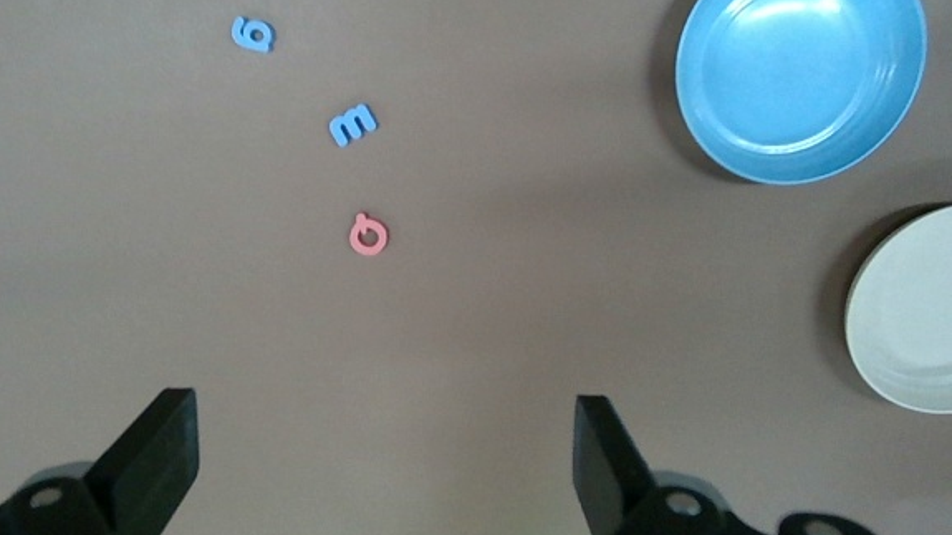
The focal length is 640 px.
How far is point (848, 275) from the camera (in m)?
0.57
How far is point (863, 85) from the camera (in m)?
0.53
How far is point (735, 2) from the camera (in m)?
0.51
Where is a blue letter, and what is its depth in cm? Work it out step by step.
Location: (358, 121)
Endpoints: (333, 135), (371, 114)
Apparent size = √((371 − 333)² + (135 − 114)²) = 43 px
Actual size ≈ 3.7 cm
Depth = focal length × actual size ÷ apparent size = 640 × 3.7 ÷ 43 = 55.1 cm
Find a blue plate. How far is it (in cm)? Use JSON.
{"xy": [803, 43], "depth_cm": 52.1}
